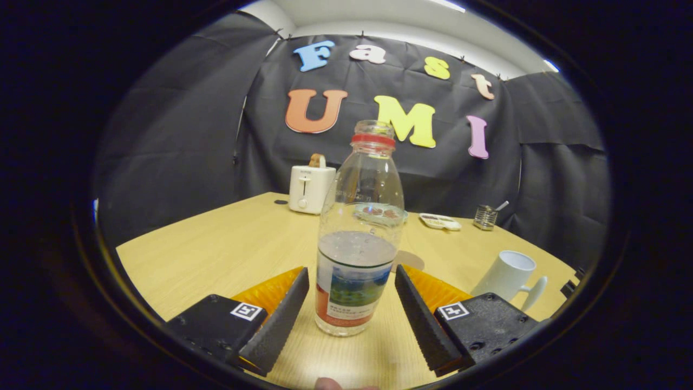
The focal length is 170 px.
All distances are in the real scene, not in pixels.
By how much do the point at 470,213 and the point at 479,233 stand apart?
34.1 centimetres

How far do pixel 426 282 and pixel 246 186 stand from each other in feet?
3.05

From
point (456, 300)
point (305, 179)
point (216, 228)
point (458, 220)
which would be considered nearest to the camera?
point (456, 300)

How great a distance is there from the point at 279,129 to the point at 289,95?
0.24m

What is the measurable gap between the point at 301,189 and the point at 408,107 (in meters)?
0.74

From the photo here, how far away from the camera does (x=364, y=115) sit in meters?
0.78

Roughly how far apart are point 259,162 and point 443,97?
1.13 metres

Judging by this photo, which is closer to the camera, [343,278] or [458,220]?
[343,278]

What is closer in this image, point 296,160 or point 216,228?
point 216,228

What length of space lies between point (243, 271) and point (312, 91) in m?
0.95

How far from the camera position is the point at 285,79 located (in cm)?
72.3

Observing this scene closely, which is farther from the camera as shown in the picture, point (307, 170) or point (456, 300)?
point (307, 170)

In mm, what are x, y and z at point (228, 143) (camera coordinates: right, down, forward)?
(-626, -318, 681)

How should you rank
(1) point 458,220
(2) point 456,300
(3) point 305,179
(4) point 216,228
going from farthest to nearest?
1. (1) point 458,220
2. (3) point 305,179
3. (4) point 216,228
4. (2) point 456,300

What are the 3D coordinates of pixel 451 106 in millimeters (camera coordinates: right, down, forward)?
(595, -621, 763)

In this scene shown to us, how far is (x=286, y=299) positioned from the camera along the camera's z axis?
9.1 centimetres

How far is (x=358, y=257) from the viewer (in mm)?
106

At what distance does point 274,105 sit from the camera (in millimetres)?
734

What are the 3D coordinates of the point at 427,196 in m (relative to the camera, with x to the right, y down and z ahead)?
(0.392, -0.005, 0.842)

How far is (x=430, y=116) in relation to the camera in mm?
781

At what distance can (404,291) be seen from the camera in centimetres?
11.7

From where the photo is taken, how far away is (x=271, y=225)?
433mm

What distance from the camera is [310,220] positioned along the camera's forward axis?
52.7cm
